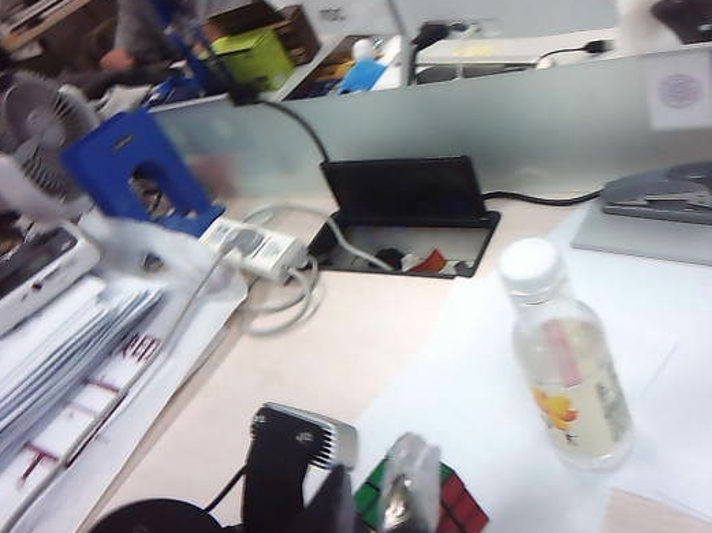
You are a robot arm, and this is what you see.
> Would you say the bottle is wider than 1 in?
yes
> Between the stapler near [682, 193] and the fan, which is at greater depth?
the fan
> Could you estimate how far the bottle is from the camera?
15.7 in
